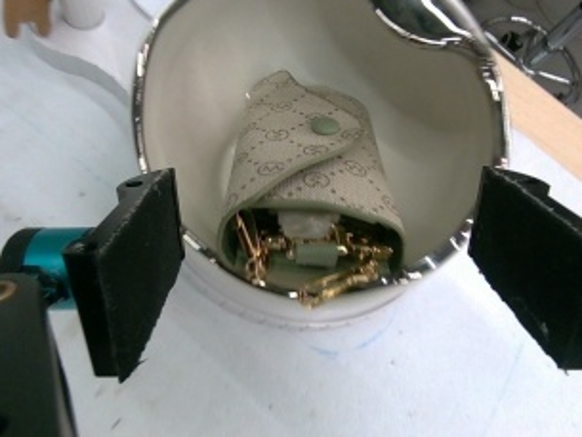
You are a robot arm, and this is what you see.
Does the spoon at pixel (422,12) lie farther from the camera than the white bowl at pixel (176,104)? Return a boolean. False
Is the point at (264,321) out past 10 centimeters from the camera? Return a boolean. True
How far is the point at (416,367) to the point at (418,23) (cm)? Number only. 16.1
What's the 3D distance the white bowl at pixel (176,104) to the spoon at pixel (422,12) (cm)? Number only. 9.1
